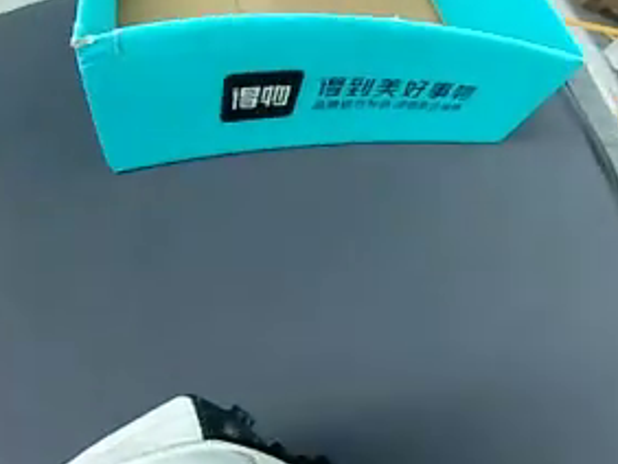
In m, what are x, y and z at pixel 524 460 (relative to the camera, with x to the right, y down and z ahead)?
(0.195, 0.198, 0.343)

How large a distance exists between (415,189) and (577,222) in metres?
0.212

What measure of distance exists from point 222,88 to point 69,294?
19.2 centimetres

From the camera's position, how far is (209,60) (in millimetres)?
289

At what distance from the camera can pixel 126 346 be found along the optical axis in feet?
1.045

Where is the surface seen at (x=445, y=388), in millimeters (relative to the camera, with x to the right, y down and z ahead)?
(115, 128, 356)

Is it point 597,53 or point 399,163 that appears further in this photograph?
point 597,53

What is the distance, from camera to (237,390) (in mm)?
322

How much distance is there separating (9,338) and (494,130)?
486 mm

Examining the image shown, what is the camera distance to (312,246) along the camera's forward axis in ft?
1.257

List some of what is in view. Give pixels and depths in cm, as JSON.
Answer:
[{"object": "teal box", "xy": [323, 90], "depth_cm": 34.9}]

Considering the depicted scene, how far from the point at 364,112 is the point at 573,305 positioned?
0.944ft

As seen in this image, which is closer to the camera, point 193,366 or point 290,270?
point 193,366

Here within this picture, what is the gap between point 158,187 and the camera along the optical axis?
0.378 metres

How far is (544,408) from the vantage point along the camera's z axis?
0.368 metres

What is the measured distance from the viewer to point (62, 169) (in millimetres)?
368

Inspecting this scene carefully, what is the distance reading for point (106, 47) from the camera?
0.807ft

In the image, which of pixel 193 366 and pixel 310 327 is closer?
pixel 193 366
